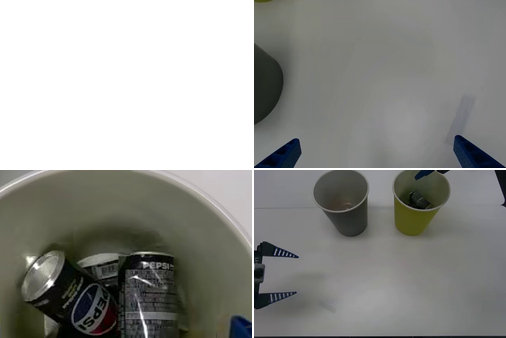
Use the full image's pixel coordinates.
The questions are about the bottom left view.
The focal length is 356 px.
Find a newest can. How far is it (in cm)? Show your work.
Position in the image: (149, 313)
Endpoints: (118, 316), (178, 316)
Apparent size = 178 − 118 = 60 px
Real size ≈ 5.0 cm
Distance from the camera = focal length × real size / apparent size = 356 × 5.0 / 60 = 29.7 cm
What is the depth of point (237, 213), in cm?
43.5
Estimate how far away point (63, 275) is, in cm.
31.1
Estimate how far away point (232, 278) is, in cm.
23.2
